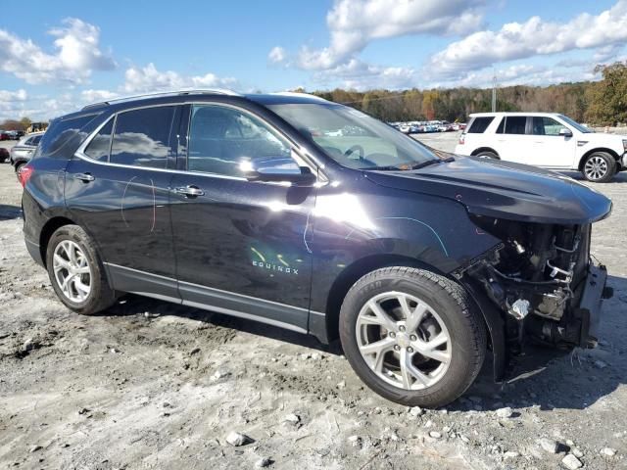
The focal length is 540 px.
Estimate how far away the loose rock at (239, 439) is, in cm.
291.0
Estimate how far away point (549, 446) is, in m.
2.811
